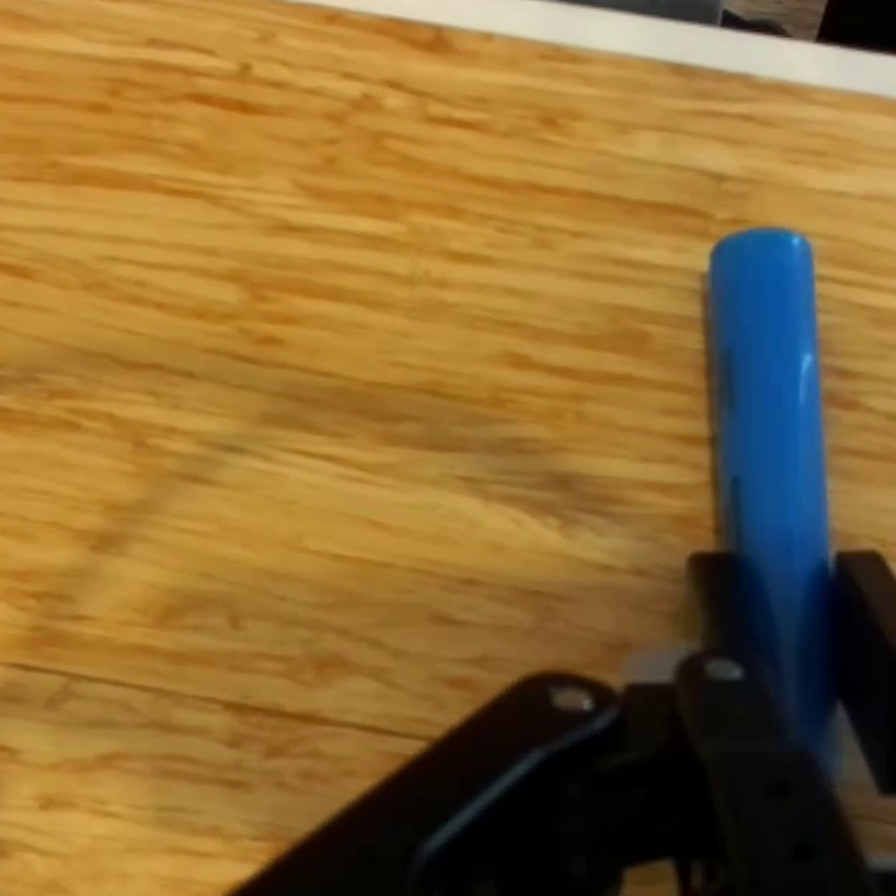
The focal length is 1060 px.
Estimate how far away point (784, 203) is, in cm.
20.0
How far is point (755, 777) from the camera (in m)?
0.10
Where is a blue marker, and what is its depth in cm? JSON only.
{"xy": [769, 382], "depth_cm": 17.1}
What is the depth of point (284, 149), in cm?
20.0
